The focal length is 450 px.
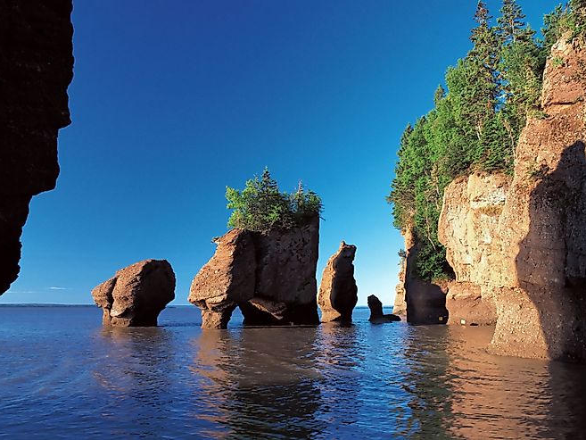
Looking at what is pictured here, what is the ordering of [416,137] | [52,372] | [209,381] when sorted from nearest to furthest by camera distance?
[209,381] < [52,372] < [416,137]

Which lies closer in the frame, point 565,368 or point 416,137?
point 565,368

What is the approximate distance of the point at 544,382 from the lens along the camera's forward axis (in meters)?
11.6

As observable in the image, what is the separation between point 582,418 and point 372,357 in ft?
31.7

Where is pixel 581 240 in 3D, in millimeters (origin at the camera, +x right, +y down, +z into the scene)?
(9072, 645, 13788)

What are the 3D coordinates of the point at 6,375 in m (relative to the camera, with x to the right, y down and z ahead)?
(-9.53, 5.17, 15.02)

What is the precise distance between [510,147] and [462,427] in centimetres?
2287

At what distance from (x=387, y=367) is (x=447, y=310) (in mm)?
25131

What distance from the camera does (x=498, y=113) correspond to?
29324 mm

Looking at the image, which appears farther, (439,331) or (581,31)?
(439,331)

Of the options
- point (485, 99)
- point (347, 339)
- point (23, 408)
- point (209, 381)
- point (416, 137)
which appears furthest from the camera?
point (416, 137)

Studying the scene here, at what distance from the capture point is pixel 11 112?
16.2 feet

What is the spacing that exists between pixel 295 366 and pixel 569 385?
822 cm

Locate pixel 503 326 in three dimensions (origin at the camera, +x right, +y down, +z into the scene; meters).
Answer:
(8.23, 4.15, 17.23)

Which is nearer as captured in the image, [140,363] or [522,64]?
[140,363]

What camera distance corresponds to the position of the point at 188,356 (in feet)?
60.7

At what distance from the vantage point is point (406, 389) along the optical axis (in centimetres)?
1145

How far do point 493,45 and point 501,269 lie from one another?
2555cm

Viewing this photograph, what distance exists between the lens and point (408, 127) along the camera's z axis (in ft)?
180

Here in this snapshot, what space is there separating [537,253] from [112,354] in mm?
17607

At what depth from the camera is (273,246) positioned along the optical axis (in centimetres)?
3660

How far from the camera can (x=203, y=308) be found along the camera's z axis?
114 feet

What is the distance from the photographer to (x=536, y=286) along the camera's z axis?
1539 centimetres
